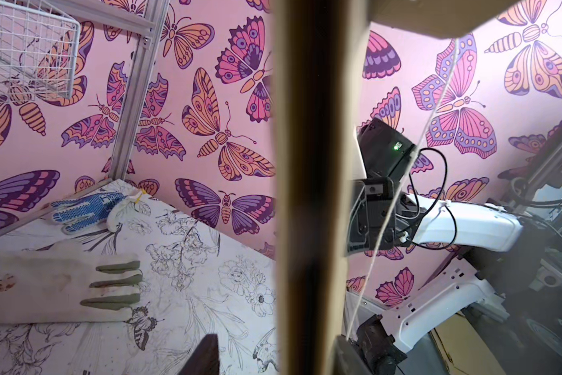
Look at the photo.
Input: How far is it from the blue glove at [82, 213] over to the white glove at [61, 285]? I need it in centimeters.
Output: 19.2 cm
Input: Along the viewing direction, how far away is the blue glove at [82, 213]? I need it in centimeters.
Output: 61.1 cm
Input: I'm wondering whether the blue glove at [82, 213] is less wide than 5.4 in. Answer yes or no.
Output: yes
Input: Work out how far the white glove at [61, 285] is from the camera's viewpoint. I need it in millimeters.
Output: 468 mm
